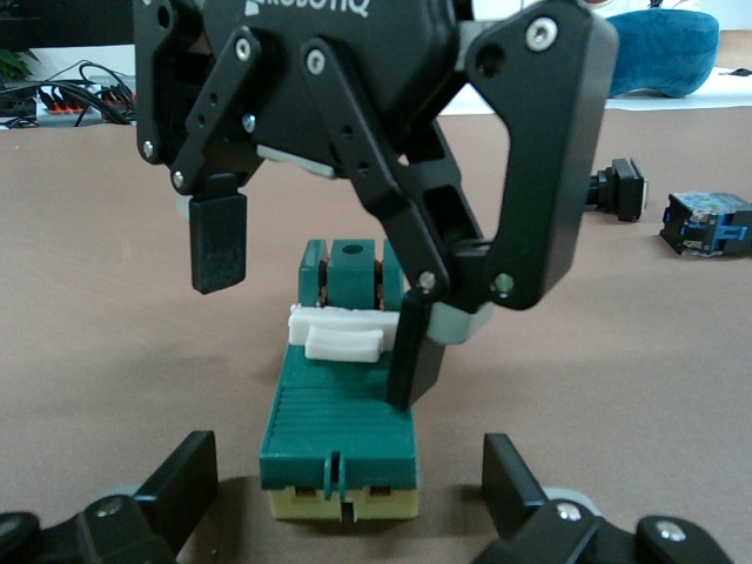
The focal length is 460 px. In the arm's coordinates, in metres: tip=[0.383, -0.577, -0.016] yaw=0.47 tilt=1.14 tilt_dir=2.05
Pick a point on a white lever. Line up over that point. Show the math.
White lever: at (341, 335)
Going straight down, the gripper lands at: (351, 459)
Gap right in the picture ≈ -0.001 m
Gap up in the picture ≈ 0.005 m
Picture right, in the arm's axes = (cos(yaw), sin(yaw)) = (cos(0.47), sin(0.47)) = (0.892, 0.453)
Picture up, in the arm's axes = (-sin(yaw), cos(yaw)) = (-0.453, 0.892)
Move = gap right × picture right + gap up × picture up = -0.001 × (0.892, 0.453) + 0.005 × (-0.453, 0.892) = (-0.003, 0.004) m
Target = tip + move = (0.383, -0.577) + (-0.003, 0.004) = (0.380, -0.573) m
Distance to move = √((-0.003)² + 0.004²) = 0.005 m
Lined up before the move (within 0.02 m)? 0.005 < 0.02, so yes
